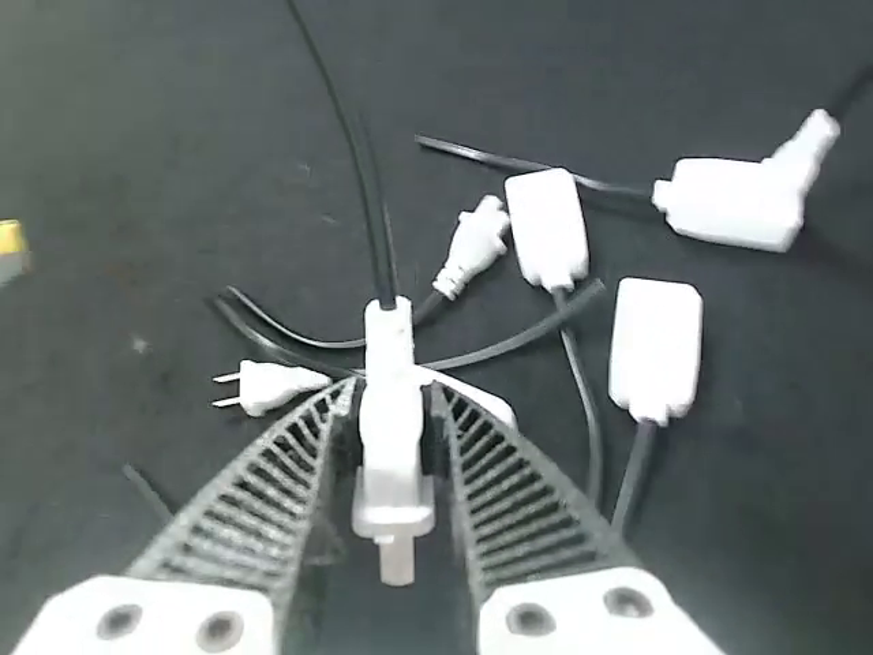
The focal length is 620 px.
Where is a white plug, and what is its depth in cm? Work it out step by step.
Pixel: (268, 385)
Endpoints: (268, 410), (274, 364)
Apparent size = √((274 - 268)² + (410 - 364)²) = 46 px
Actual size ≈ 2.2 cm
Depth = focal length × actual size / apparent size = 620 × 2.2 / 46 = 29.7 cm
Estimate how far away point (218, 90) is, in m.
0.42
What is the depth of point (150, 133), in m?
0.42
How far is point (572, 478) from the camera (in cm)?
23.8
